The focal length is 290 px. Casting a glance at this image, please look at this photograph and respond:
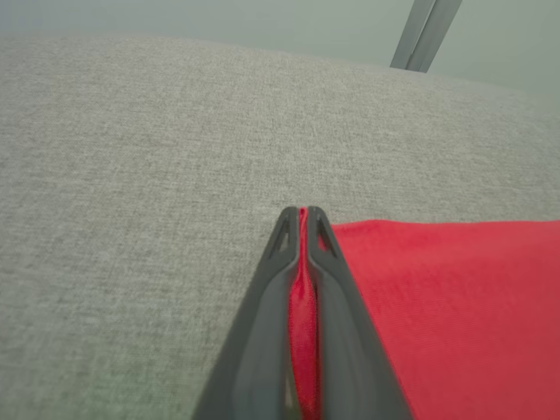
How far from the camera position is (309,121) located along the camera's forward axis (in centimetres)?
15.6

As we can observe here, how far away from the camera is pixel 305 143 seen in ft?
0.471

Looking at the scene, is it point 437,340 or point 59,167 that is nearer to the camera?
point 437,340

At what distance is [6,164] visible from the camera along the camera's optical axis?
0.121m

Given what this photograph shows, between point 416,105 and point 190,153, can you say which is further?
point 416,105

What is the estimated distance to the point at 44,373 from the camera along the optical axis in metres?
0.078

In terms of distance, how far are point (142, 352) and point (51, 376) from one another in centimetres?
2.4

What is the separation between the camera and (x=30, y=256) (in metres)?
0.097

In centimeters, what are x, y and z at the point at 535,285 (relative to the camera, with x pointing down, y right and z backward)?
(2.9, 9.7, -10.0)

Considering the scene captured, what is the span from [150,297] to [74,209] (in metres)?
0.050

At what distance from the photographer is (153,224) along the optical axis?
0.354ft

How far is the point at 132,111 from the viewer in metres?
0.148

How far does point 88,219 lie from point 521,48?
67.8 cm

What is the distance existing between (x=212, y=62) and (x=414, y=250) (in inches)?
6.93

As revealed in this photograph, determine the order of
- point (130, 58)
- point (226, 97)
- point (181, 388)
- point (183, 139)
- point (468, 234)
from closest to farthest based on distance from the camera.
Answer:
point (181, 388)
point (468, 234)
point (183, 139)
point (226, 97)
point (130, 58)

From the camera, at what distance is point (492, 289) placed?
9.8 cm

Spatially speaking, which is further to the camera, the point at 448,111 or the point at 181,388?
the point at 448,111

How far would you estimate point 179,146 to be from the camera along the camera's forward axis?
0.442ft

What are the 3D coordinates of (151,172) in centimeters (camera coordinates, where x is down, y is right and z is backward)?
(-1.6, -5.5, -12.3)

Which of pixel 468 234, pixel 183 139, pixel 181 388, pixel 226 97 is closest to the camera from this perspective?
pixel 181 388

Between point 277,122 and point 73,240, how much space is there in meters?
0.106

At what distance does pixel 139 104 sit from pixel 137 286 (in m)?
0.106

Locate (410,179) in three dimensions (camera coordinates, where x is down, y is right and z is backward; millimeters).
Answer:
(-15, 65, -134)
